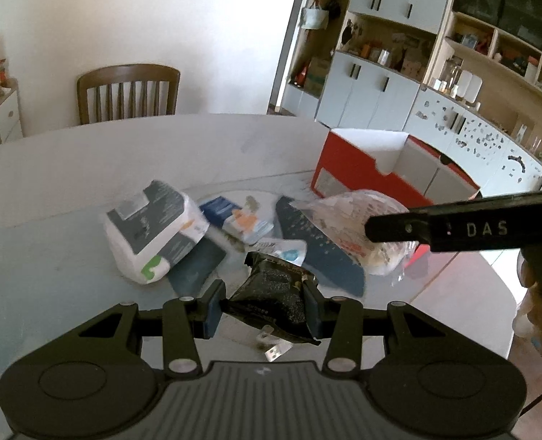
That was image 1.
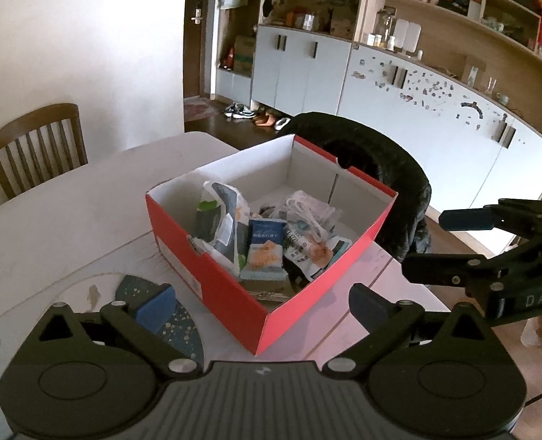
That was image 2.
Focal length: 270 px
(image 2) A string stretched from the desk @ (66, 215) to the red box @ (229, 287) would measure thirty-eight centimetres.
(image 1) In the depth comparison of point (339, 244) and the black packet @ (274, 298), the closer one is the black packet @ (274, 298).
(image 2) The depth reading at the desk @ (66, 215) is thirty-nine centimetres.
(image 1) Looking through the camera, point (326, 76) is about two hundred forty-five centimetres away.
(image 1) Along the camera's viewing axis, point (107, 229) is twenty-one centimetres out.
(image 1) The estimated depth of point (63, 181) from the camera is thirty-two centimetres.
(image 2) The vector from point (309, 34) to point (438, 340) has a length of two hundred thirty-one centimetres.
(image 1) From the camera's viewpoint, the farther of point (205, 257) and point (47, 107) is point (47, 107).
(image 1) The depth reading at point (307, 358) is twenty-two centimetres.
